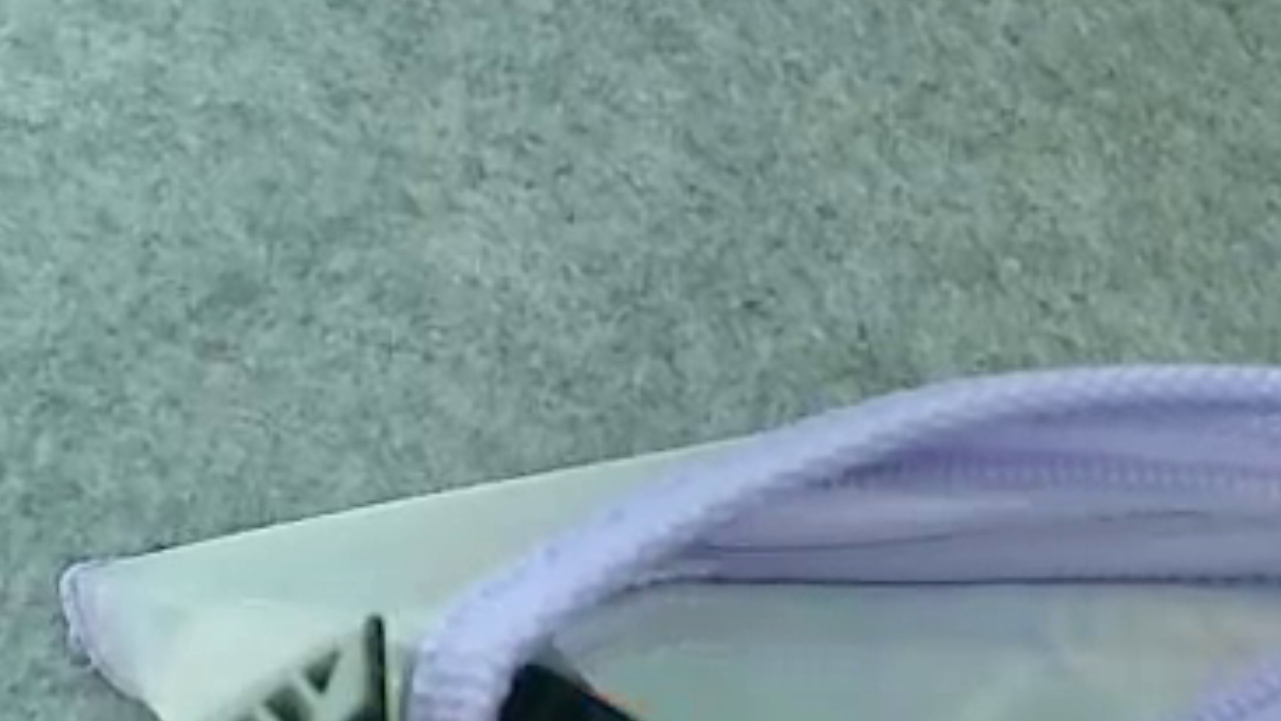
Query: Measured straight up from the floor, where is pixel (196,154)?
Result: 0.0 cm
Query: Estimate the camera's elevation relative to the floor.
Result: 30.4 cm
